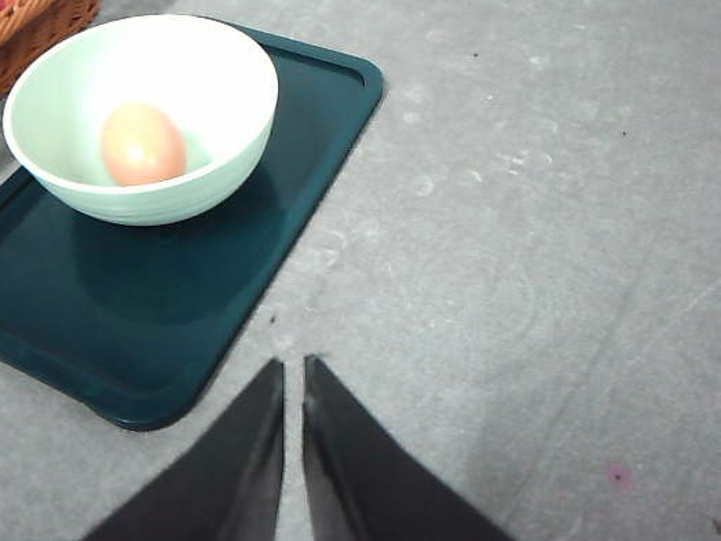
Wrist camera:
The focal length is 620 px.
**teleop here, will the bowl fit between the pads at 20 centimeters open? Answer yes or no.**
Yes

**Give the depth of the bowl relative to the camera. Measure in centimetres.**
34.2 centimeters

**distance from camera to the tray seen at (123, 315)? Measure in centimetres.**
29.8 centimeters

